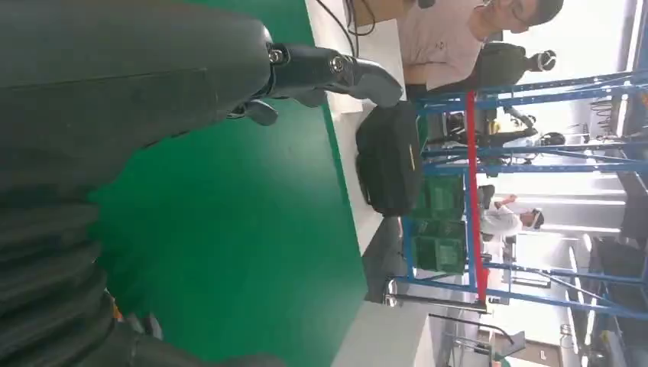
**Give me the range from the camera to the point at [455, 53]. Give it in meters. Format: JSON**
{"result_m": 1.37}

